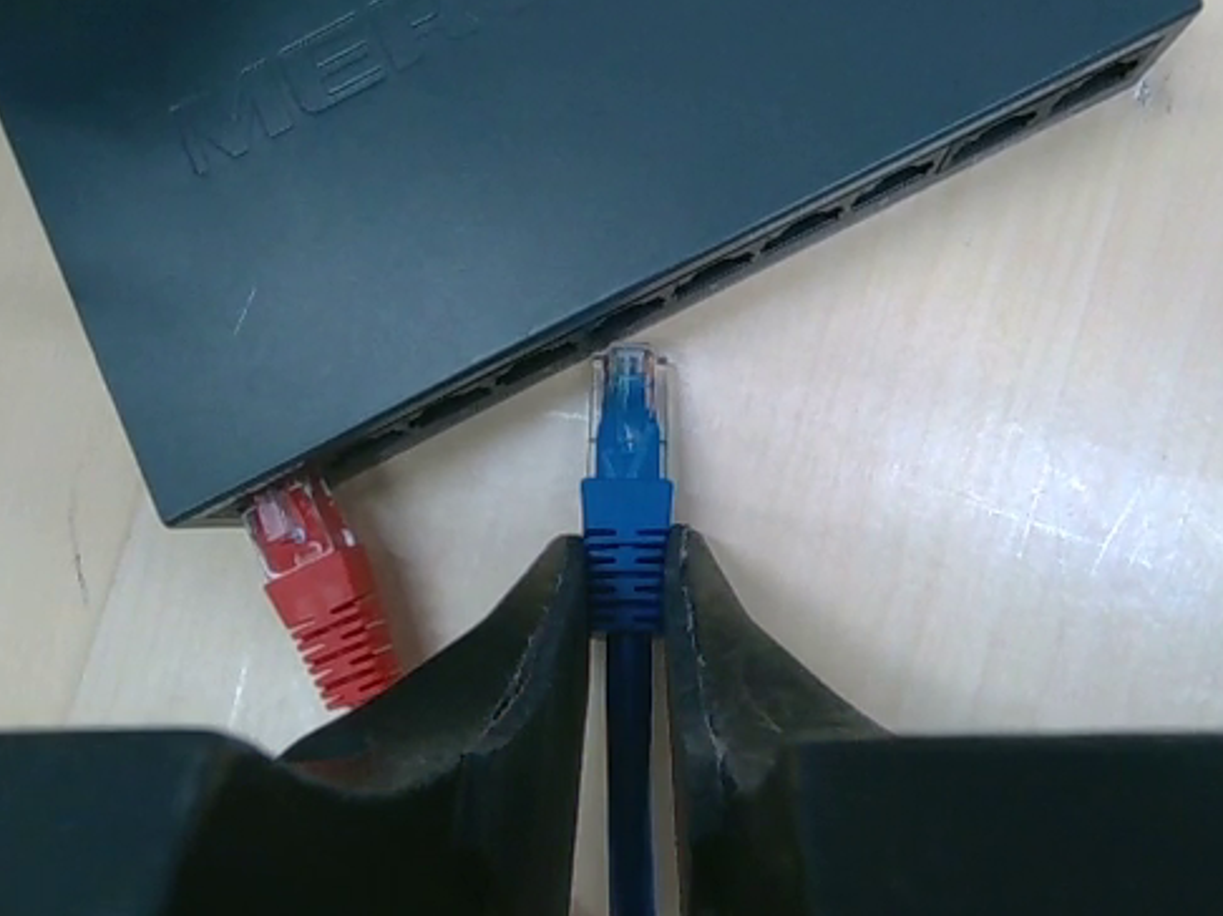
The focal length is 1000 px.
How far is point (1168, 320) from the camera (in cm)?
15.0
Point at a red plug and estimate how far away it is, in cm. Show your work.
Pixel: (320, 575)
Opposite edges: (280, 613), (372, 567)
Span in pixels = √((372 − 280)² + (613 − 567)²) = 103 px
Real span ≈ 1.4 cm
Distance from the camera = focal length × real span ÷ span in pixels = 1000 × 1.4 ÷ 103 = 13.6 cm
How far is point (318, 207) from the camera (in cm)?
13.9
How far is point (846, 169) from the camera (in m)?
0.132
